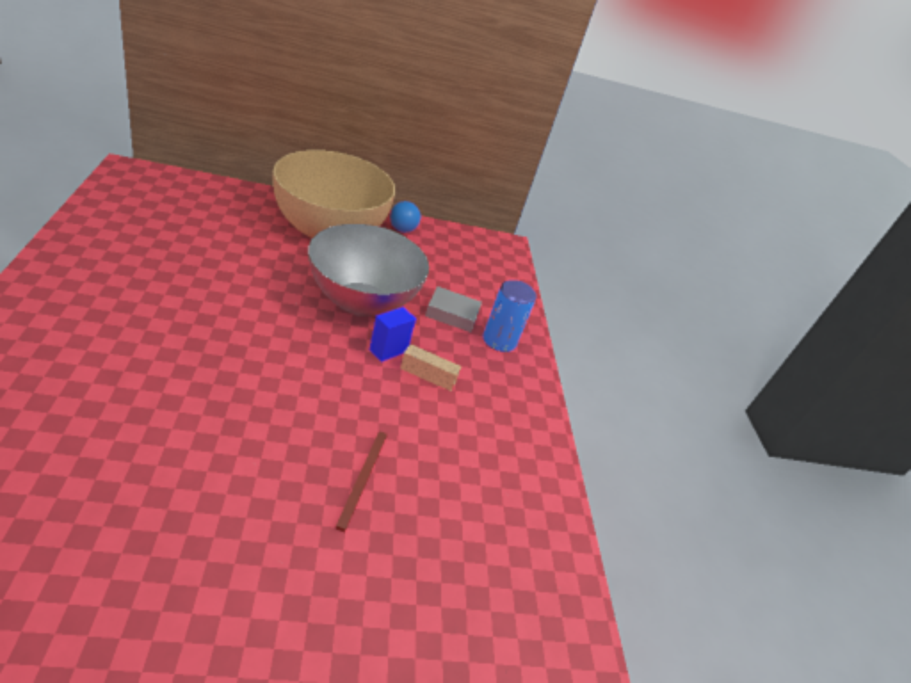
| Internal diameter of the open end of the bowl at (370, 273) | 21 centimetres |
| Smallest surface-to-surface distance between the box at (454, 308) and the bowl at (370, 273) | 4 centimetres |
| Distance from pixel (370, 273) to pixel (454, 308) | 18 centimetres |
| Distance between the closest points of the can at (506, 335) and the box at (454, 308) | 2 centimetres |
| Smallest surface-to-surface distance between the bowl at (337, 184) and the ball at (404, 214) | 2 centimetres |
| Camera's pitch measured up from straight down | 51 deg |
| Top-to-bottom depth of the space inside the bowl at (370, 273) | 9 centimetres |
